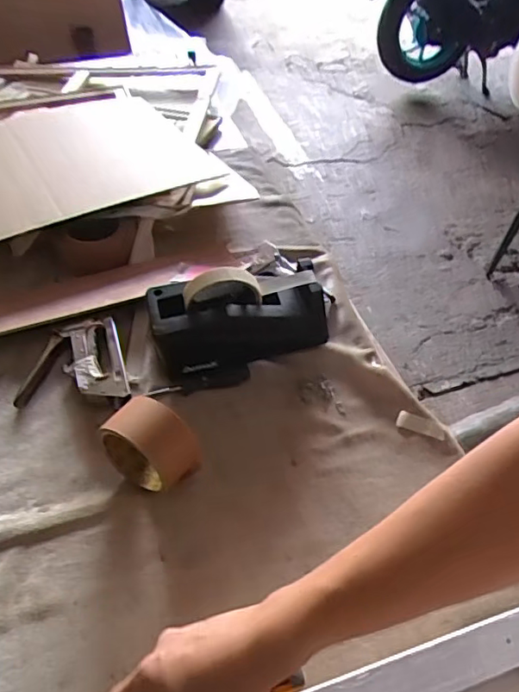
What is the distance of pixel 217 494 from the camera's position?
1.842 ft

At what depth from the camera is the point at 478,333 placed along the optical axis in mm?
1811

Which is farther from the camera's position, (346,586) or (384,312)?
(384,312)

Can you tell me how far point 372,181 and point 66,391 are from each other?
212.9 centimetres

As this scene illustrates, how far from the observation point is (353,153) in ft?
8.653

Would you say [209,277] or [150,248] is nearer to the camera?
[209,277]

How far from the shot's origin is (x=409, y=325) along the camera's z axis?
1843 millimetres

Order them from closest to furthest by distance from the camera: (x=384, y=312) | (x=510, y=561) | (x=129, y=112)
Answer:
1. (x=510, y=561)
2. (x=129, y=112)
3. (x=384, y=312)

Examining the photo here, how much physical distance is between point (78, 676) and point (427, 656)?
285 mm

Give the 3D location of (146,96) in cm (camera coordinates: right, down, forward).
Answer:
(-23.6, -52.5, 119.7)

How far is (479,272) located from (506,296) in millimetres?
141

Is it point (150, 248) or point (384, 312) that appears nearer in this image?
point (150, 248)

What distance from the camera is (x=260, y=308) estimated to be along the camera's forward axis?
0.627 meters

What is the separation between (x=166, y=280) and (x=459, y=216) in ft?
6.229

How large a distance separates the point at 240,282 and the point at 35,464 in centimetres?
29.1

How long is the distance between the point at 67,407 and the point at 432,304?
153.0 centimetres

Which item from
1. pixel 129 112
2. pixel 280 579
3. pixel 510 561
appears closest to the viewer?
pixel 510 561

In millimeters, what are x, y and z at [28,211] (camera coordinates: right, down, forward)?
(-319, -185, 781)

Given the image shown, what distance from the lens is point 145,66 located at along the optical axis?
1.302 meters

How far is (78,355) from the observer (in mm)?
662

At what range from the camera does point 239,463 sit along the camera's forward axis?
0.589 meters

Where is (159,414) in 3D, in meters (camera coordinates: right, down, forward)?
(-0.097, 0.067, 0.531)

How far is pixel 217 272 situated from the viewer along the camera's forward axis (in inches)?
23.44
